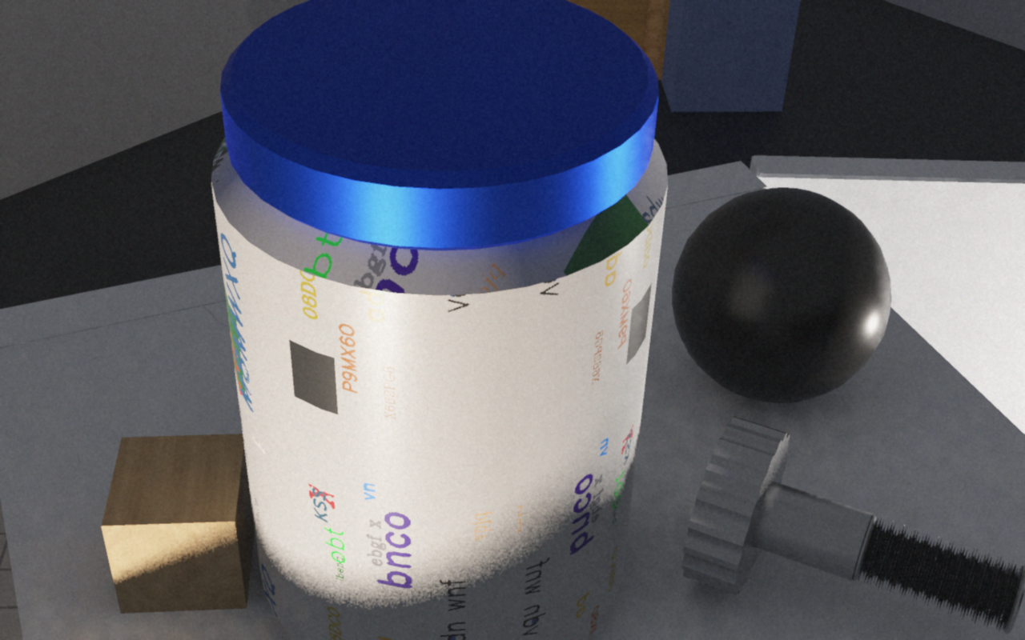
Q: Say which is more distant from the camera: the jar @ [440, 310] or the bolt @ [825, 534].
A: The bolt
Q: distance the ball @ [781, 295] and the cube @ [180, 523]
A rough figure will do. Don't use digits.
A: Fifteen centimetres
Q: When you look at this photo, can you tell me which of the two, the spot at pixel [78, 203] or the ball @ [781, 295], is positioned farther away from the camera that took it?
A: The spot at pixel [78, 203]
